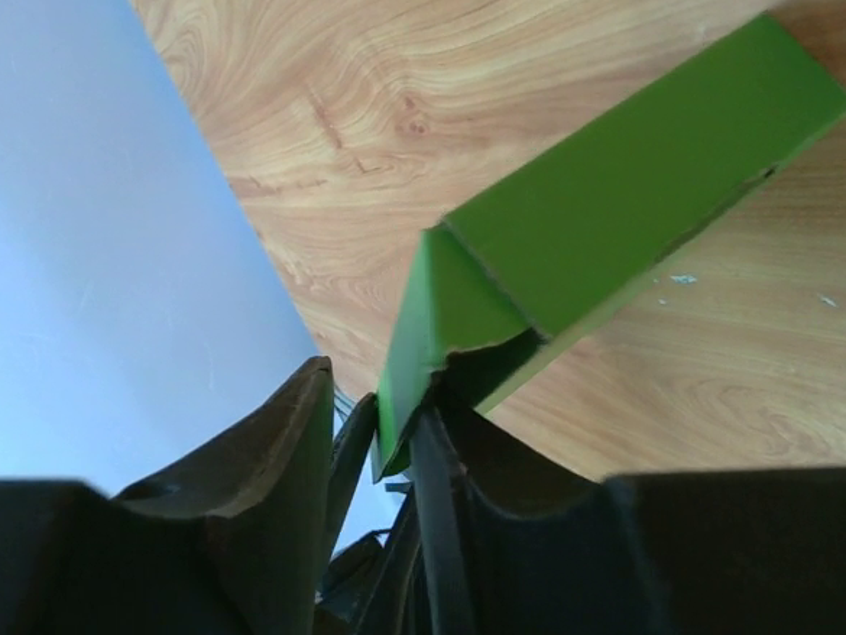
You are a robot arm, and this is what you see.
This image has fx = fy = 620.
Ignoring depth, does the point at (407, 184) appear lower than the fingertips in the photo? No
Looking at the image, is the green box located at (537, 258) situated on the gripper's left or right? Right
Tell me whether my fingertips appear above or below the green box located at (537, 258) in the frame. Below
